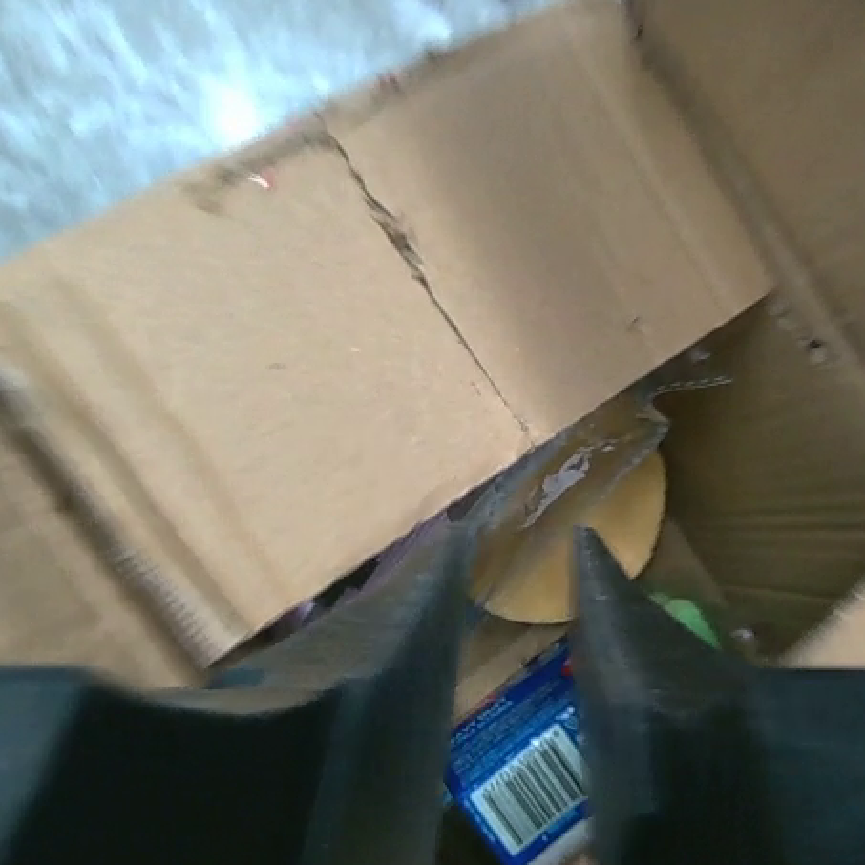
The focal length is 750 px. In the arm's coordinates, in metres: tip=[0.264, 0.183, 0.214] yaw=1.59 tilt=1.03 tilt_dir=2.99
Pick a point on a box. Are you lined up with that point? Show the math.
Box: at (864, 195)
Going straight down, the gripper lands at: (492, 544)
Gap right in the image ≈ 0.073 m
Gap up in the image ≈ 0.075 m
Image right, in the arm's axes = (cos(yaw), sin(yaw)) = (cos(1.59), sin(1.59)) = (-0.019, 1.000)
Image up, in the arm's axes = (-sin(yaw), cos(yaw)) = (-1.000, -0.019)
Move = gap right × image right + gap up × image up = 0.073 × (-0.019, 1.000) + 0.075 × (-1.000, -0.019) = (-0.076, 0.072) m
Goal = tip + move = (0.264, 0.183) + (-0.076, 0.072) = (0.188, 0.255) m
Length of the move = √((-0.076)² + 0.072²) = 0.105 m
Lined up (within 0.02 m)? 0.105 ≥ 0.02, so no
